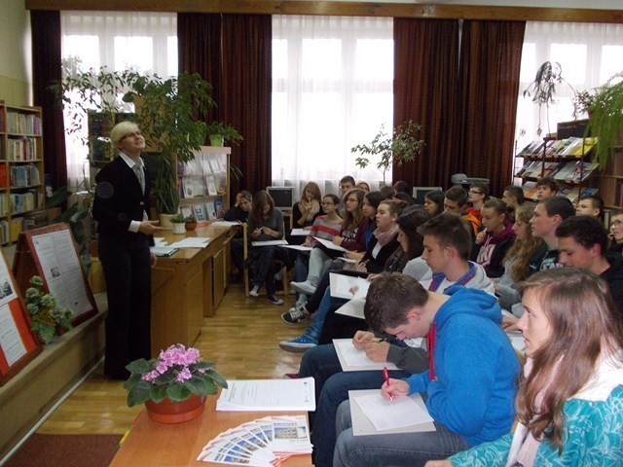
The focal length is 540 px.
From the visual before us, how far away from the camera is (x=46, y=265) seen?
319 cm

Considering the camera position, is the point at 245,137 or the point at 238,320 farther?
the point at 245,137

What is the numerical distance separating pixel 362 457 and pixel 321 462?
2.01ft

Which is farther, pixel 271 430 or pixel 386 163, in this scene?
pixel 386 163

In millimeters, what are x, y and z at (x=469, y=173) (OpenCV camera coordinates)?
(2251, -852, 7723)

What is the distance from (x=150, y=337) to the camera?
138 inches

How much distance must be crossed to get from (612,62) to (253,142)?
5.13 m

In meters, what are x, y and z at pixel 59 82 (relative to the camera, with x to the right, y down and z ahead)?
(-3.15, -1.90, 6.80)

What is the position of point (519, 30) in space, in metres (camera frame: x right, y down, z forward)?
(2.83, -2.77, 7.40)

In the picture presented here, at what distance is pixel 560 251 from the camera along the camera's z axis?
99.8 inches

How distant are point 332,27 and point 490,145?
108 inches

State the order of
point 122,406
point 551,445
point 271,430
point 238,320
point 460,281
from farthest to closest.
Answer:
1. point 238,320
2. point 122,406
3. point 460,281
4. point 271,430
5. point 551,445

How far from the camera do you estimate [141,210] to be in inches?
129

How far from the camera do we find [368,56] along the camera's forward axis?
295 inches

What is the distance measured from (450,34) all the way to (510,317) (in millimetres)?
5869

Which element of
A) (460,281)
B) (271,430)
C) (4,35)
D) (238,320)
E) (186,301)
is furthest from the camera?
(4,35)

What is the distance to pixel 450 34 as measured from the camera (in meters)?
7.42

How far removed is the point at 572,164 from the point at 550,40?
88.2 inches

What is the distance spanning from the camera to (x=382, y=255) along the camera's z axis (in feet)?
12.8

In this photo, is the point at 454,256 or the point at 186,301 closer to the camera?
the point at 454,256

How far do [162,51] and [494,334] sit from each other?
6.85 meters

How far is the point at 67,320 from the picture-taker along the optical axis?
3.14 metres

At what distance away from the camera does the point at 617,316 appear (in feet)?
3.84
